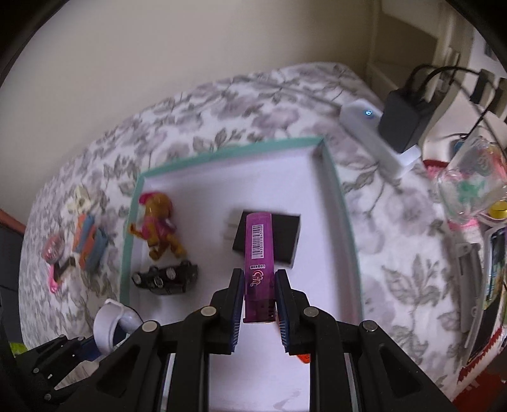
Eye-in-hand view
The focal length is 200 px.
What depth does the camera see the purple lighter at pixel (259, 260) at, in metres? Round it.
0.13
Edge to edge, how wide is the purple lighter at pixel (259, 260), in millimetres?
19
